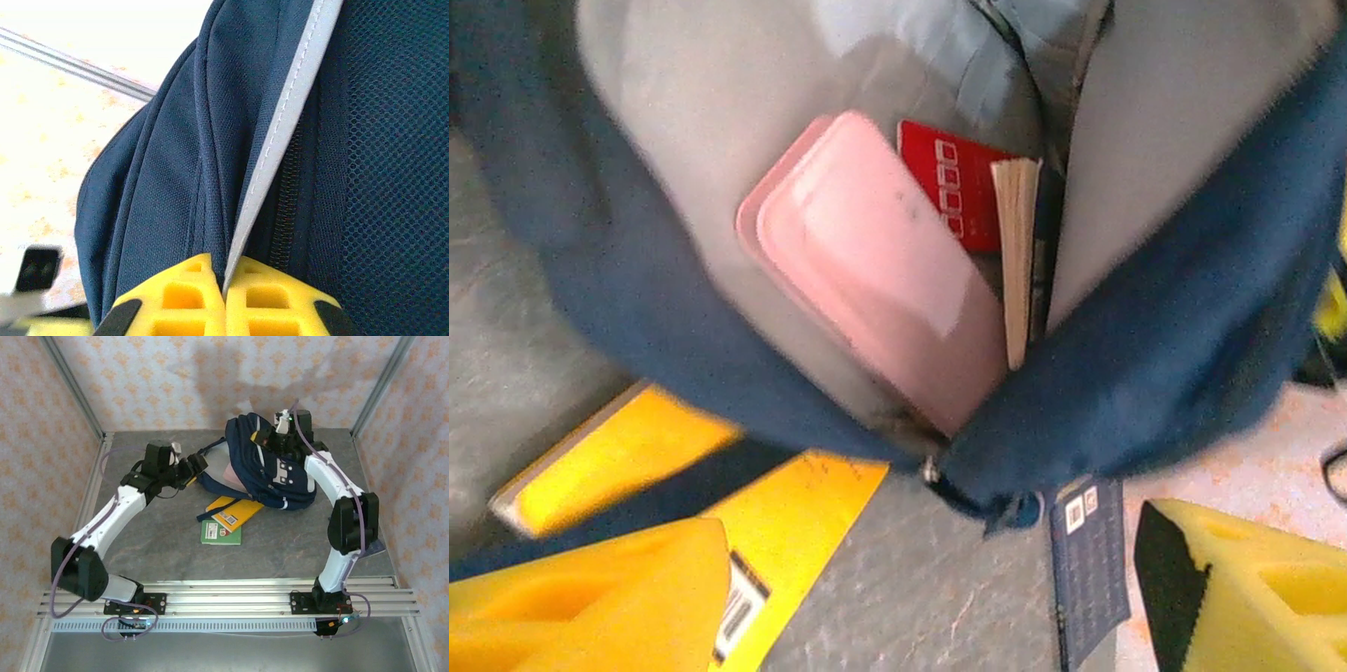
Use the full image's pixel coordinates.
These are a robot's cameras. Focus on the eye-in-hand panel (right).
[request] How far is it from the fingertips to the backpack at 1201,326? Measure in inches.
[reply] 4.8 in
